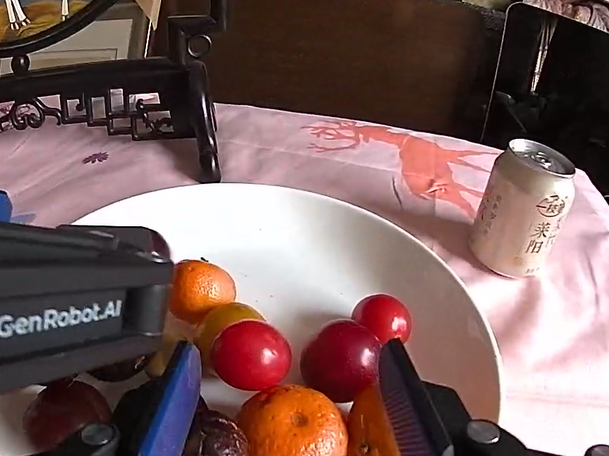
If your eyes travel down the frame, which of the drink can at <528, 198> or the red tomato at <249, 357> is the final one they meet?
The red tomato.
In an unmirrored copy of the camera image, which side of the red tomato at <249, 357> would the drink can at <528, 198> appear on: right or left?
Right.
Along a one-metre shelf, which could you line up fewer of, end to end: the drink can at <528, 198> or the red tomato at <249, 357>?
The drink can.
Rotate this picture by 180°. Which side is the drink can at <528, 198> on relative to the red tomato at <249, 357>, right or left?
Left.
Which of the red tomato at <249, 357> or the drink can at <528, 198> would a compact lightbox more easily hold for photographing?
The red tomato.
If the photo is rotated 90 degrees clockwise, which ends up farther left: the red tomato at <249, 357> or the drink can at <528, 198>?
The red tomato.
